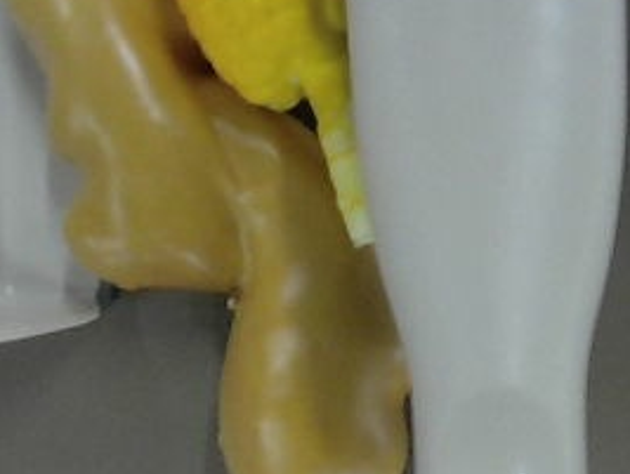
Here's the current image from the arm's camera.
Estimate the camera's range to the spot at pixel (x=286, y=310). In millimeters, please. Depth: 204 mm.
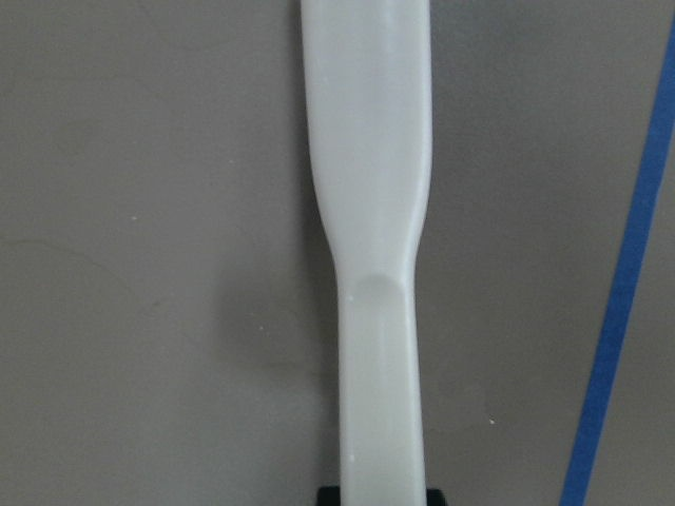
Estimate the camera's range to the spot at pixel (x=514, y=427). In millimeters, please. Depth: 207 mm.
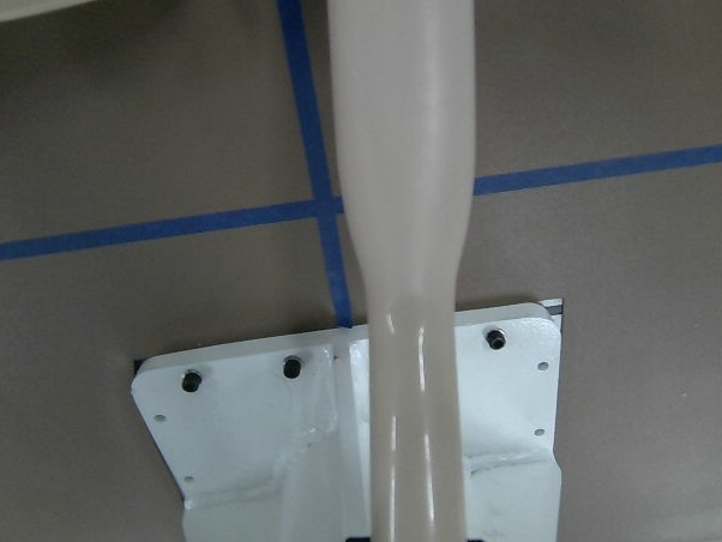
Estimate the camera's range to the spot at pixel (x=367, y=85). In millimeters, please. Depth: 138 mm.
